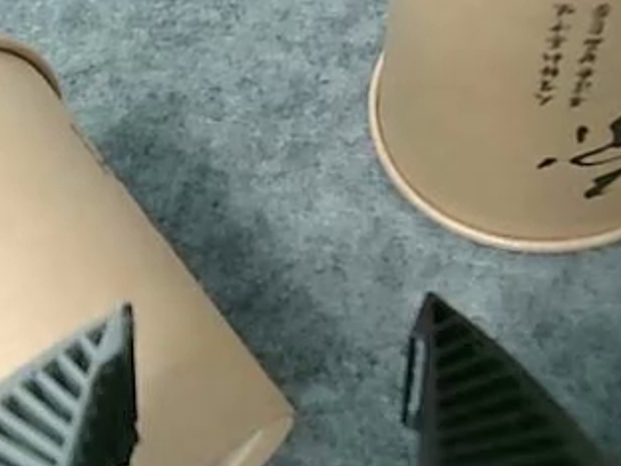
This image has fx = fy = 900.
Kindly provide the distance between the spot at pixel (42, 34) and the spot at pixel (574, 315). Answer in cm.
15.1cm
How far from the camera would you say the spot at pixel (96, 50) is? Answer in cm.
22.7cm
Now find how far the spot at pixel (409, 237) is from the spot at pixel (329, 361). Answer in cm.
3.4cm
